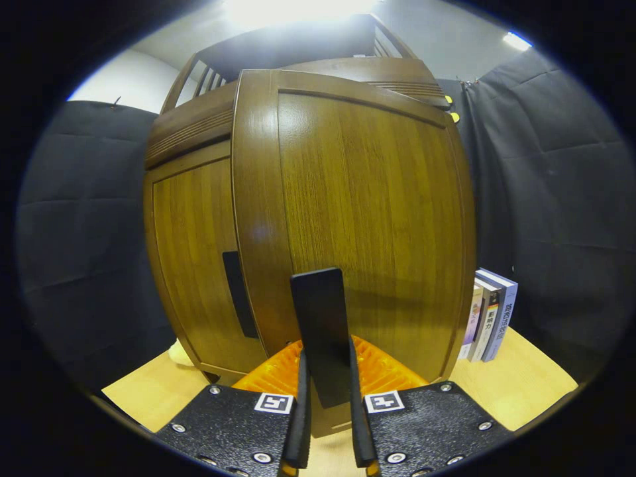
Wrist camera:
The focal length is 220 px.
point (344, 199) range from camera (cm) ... 14.7
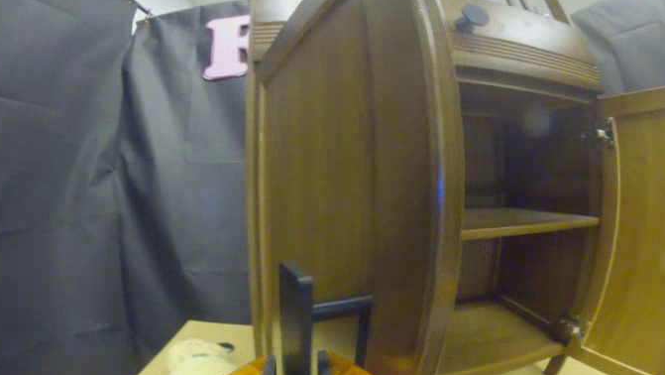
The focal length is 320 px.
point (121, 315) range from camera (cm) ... 83.4
